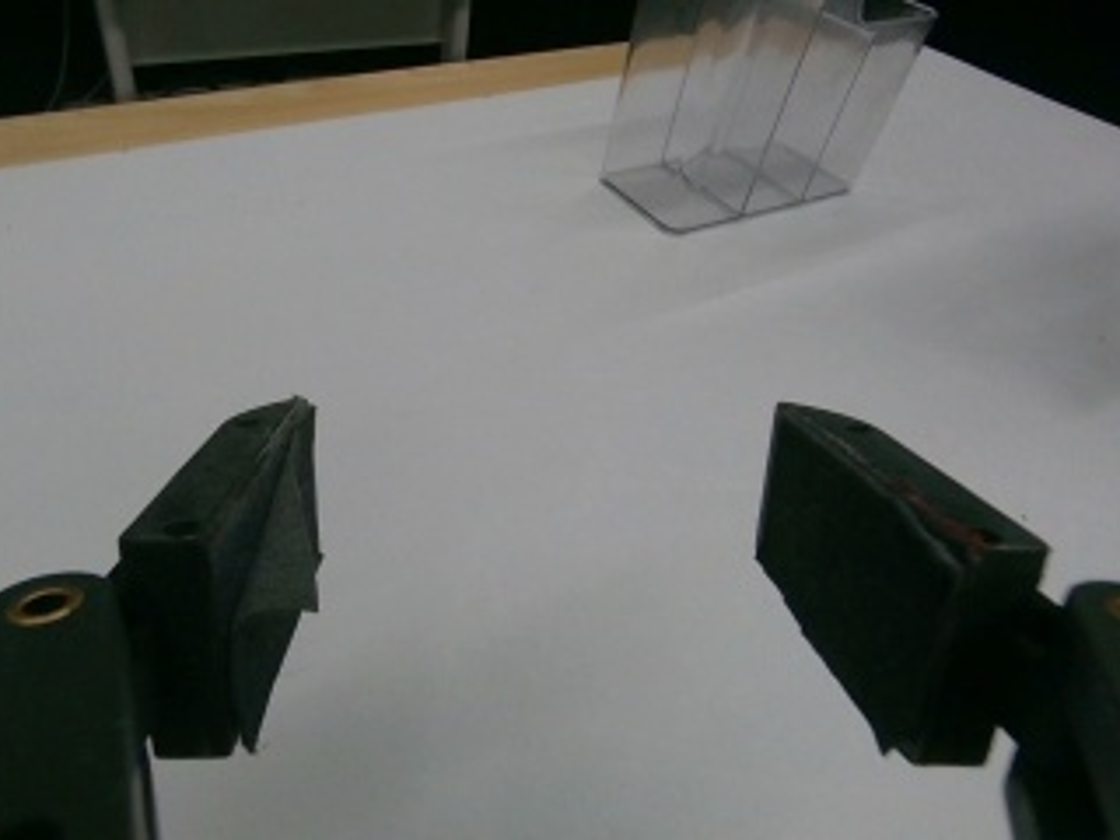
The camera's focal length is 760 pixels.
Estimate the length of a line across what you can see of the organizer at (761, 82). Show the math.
Real size ≈ 13.2 cm
Opposite edges: (617, 115), (887, 115)
Apparent size = 887 − 617 = 270 px
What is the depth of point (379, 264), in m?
0.308
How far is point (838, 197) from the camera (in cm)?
39.1
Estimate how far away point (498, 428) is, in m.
0.249
